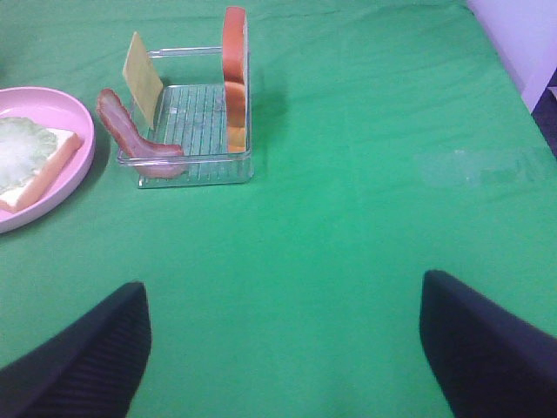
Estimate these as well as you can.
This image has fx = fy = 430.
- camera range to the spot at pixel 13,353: 35.3 centimeters
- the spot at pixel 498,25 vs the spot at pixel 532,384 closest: the spot at pixel 532,384
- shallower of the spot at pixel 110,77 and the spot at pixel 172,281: the spot at pixel 172,281
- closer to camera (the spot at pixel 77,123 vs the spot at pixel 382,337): the spot at pixel 382,337
